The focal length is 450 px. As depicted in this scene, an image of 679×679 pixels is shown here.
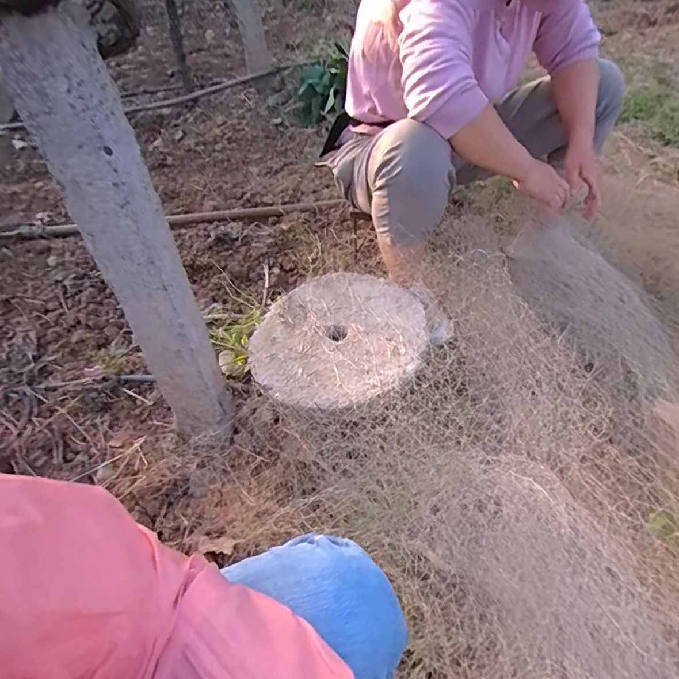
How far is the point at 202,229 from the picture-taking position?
146.1 cm

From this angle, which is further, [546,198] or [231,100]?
[231,100]

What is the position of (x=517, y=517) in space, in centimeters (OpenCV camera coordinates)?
(26.3, 26.2, 66.1)

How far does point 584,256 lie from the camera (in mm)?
944

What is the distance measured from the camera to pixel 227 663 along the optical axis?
26.5 cm

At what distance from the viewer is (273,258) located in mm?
1349

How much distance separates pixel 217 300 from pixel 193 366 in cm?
51.6

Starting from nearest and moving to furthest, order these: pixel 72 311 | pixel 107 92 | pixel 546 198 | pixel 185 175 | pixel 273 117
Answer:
pixel 107 92 < pixel 546 198 < pixel 72 311 < pixel 185 175 < pixel 273 117

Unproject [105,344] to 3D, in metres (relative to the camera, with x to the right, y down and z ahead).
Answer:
(-0.593, 0.012, 1.134)

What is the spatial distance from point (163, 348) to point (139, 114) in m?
1.684

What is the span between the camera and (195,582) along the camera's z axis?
0.990ft

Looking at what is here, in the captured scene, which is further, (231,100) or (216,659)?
(231,100)

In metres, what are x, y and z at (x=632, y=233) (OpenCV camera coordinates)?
(0.822, -0.296, 1.254)

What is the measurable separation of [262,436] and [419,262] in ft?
1.430

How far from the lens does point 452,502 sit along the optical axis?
69.4 centimetres

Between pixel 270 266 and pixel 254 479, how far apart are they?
0.703 metres

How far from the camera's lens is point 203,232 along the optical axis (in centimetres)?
144.4

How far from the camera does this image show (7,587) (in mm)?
177

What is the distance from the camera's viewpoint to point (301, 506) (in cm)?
73.4

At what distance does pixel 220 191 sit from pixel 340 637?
1607 mm

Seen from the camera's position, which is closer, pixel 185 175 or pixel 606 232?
pixel 606 232

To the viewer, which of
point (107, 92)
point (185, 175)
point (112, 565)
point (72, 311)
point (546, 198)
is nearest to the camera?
point (112, 565)

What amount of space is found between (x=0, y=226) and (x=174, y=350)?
1250mm
